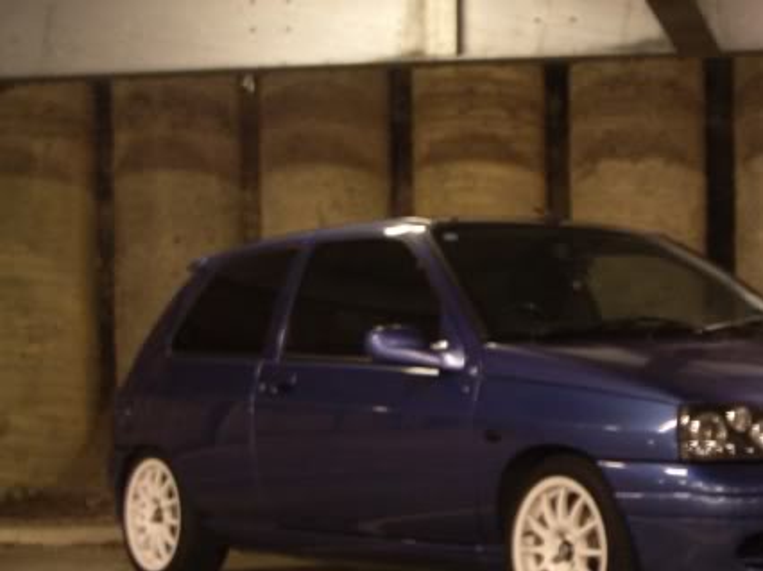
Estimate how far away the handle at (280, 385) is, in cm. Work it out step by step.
Endpoints: (258, 388), (296, 383)
True span: about 13.1 cm
Span in the image = sqrt((296 - 258)^2 + (388 - 383)^2) = 38 px
Focal length: about 2050 px
Depth = focal length * true span / span in the image = 2050 * 13.1 / 38 = 706.7 cm
